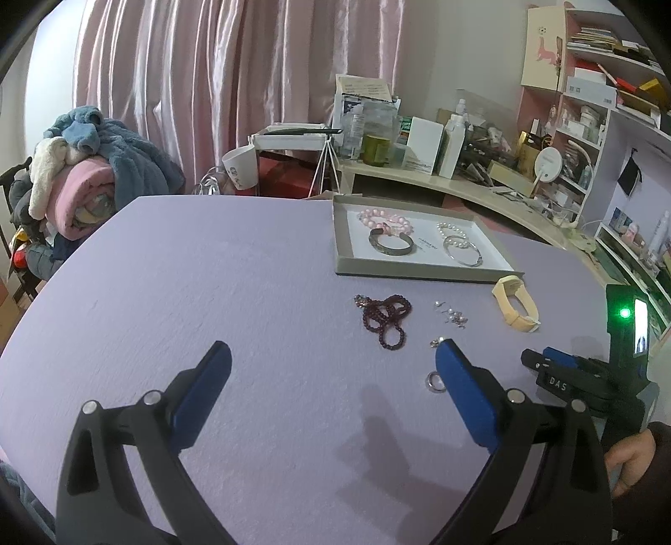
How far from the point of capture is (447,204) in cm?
80.4

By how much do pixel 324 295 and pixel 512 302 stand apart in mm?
269

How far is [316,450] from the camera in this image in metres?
0.16

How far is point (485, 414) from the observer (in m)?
0.06

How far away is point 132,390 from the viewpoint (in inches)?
6.29

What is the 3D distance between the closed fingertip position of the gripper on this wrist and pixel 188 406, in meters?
0.08

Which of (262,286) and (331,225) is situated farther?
(331,225)

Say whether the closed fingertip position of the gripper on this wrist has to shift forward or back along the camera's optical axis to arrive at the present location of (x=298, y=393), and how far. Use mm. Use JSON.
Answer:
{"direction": "forward", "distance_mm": 62}

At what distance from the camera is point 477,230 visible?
45.5 centimetres

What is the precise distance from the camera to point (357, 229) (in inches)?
15.96

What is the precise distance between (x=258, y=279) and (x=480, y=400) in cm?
26.6

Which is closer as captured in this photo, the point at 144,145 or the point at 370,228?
the point at 370,228

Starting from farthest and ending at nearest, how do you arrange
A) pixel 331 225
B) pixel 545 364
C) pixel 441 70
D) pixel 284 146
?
pixel 441 70 → pixel 284 146 → pixel 331 225 → pixel 545 364

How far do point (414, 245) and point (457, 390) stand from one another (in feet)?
1.07

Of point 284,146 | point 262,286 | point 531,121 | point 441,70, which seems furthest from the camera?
point 531,121

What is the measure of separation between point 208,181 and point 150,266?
0.60m

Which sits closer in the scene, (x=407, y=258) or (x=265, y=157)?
(x=407, y=258)

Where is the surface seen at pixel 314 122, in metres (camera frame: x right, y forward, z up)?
(-0.082, 0.933, 0.627)

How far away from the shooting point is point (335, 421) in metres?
0.18

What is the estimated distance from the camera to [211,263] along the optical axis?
1.000ft

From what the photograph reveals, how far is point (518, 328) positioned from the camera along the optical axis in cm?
26.5

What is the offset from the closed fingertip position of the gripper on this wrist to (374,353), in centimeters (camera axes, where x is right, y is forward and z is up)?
(3.7, 10.1, -3.9)

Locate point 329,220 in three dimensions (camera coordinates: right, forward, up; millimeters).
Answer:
(-8, 419, 89)

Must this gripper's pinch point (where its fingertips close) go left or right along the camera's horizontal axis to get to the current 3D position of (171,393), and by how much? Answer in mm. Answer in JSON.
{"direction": "left", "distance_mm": 53}

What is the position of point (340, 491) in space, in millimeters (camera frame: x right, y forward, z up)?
(4, 132, -151)

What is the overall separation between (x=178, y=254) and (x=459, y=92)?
1235 millimetres

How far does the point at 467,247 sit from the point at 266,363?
1.220 ft
